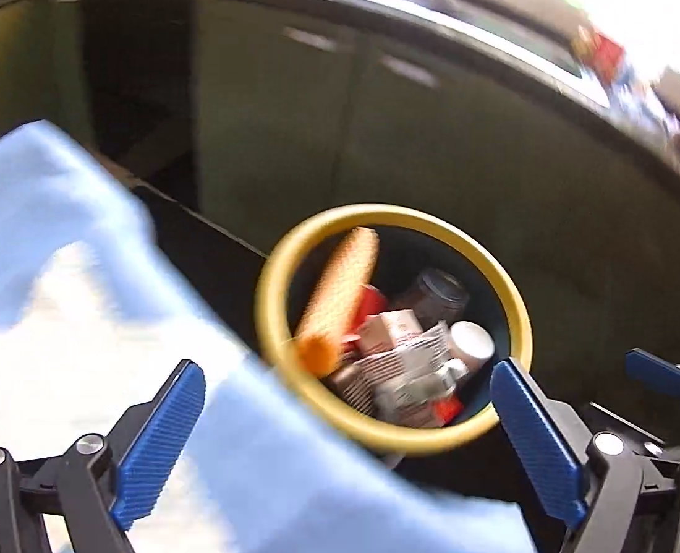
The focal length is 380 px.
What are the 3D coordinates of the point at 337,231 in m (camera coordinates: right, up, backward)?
(-0.003, 0.041, -0.347)

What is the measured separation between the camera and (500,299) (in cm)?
34.5

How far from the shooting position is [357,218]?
0.354m

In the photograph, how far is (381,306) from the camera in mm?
375

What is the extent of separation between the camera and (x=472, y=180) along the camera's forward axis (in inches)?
23.94

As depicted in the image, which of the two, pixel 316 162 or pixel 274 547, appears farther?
pixel 316 162

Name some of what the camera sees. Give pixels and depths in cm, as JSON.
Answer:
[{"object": "silver-white snack packet", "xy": [402, 363], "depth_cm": 29.1}, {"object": "white cap", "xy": [471, 342], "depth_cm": 33.1}]

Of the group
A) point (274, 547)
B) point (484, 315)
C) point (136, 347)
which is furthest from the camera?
point (484, 315)

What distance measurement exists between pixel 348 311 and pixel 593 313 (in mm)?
626

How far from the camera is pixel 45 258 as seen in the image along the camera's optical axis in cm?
20.3

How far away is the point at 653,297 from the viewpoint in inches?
21.31

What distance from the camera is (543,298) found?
2.255 feet

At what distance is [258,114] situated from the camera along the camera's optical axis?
73.3cm

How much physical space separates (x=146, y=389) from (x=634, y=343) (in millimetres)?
862

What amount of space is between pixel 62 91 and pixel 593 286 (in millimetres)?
1791

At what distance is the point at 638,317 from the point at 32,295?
35.11 inches

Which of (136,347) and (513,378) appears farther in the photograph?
(136,347)

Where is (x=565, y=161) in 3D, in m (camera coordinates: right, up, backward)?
(0.352, 0.177, -0.497)
